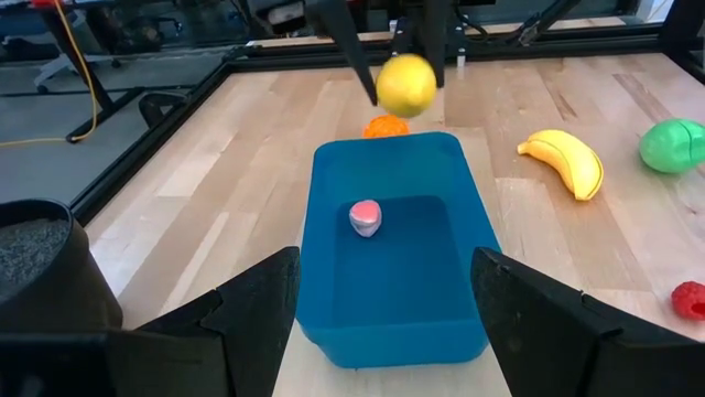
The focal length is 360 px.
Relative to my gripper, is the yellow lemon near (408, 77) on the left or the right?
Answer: Hmm, right.
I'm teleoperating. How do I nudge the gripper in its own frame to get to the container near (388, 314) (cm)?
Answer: Go 1.3 centimeters to the right, 11.2 centimeters down and 12.3 centimeters forward.
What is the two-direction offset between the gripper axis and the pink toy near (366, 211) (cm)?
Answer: To line the gripper up with the pink toy near (366, 211) in its own frame, it should move 0.2 centimeters to the left and 5.8 centimeters down.
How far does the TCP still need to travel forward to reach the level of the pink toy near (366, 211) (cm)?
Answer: 19.4 centimeters ahead.
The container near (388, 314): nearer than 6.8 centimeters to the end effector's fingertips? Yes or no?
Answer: no
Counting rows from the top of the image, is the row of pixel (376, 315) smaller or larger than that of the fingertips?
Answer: The row number is larger for pixel (376, 315).
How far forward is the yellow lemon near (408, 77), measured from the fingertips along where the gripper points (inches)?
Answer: Looks like 6.0 inches.
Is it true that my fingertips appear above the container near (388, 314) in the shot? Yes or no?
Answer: Yes.
